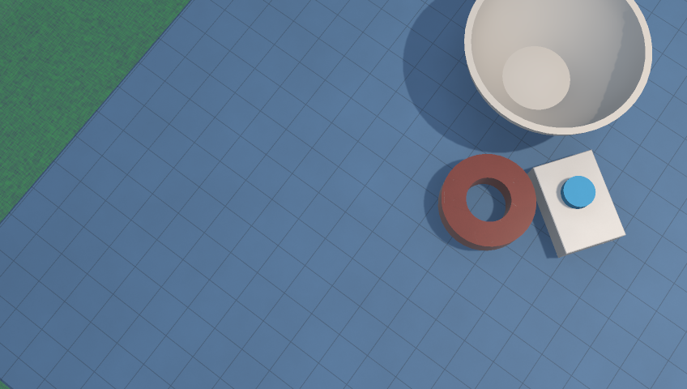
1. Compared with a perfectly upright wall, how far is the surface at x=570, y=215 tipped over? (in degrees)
90
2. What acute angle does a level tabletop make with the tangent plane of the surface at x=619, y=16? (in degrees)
69
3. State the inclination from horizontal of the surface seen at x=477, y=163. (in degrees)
0
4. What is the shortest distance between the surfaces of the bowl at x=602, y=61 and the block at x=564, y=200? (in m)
0.02
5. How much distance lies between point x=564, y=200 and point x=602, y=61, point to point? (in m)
0.11
